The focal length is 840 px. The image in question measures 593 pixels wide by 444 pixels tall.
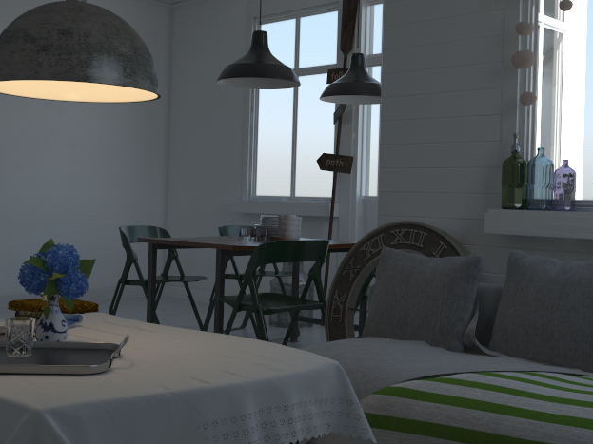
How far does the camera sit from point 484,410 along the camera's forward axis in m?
3.21

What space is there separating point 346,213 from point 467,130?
3745 mm

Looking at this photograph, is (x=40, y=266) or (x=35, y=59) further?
(x=40, y=266)

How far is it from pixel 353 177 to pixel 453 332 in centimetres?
448

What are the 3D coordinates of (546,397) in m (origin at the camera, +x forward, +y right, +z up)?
(3.20, 0.94, -0.66)

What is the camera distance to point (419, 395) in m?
3.41

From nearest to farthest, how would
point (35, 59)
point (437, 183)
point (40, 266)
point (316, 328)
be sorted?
point (35, 59)
point (40, 266)
point (437, 183)
point (316, 328)

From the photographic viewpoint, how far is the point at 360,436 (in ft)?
8.99

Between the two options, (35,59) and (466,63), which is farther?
(466,63)

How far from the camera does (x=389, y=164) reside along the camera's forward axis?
5.24 metres

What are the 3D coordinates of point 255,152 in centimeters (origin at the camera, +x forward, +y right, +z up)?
(957, -47, 79)

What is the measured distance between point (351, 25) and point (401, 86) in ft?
11.3

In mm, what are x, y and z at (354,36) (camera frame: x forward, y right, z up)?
(8471, 586, 1873)

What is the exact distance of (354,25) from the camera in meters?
8.42

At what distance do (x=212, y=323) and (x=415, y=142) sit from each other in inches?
153

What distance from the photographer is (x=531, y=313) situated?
394 centimetres

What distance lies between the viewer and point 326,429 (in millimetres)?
2784

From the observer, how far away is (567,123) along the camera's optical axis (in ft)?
14.8

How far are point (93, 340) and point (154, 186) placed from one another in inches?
298

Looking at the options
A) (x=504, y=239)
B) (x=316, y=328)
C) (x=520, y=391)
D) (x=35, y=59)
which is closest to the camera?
(x=35, y=59)

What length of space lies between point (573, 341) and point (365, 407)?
3.29 ft

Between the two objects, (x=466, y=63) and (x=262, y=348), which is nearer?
(x=262, y=348)

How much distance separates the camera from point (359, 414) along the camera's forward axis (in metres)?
2.76
